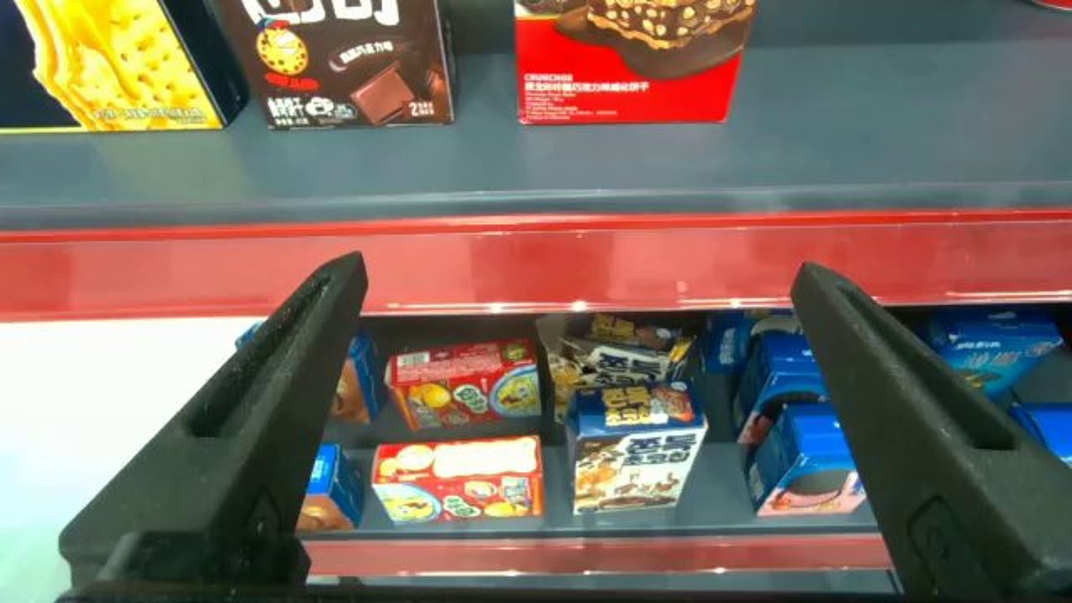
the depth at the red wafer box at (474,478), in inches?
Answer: 18
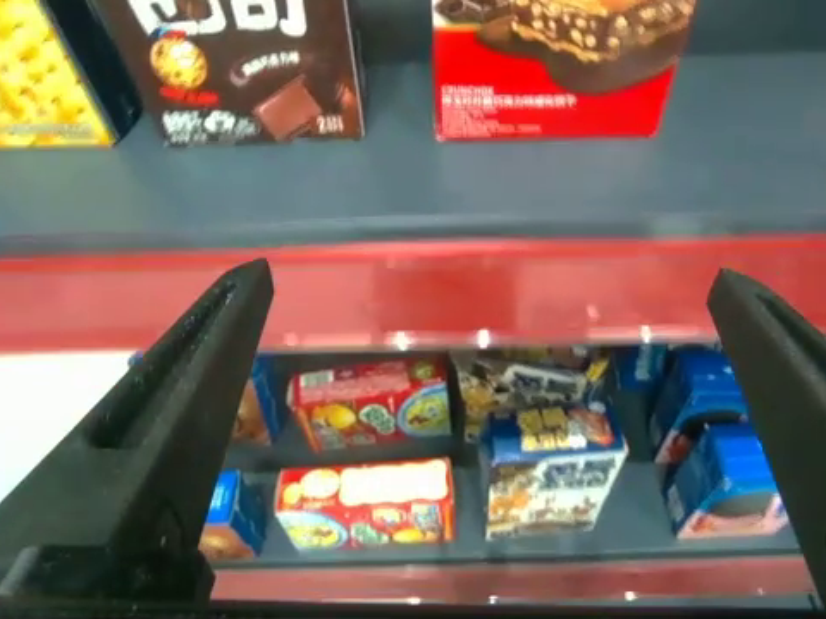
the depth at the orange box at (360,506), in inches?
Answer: 18
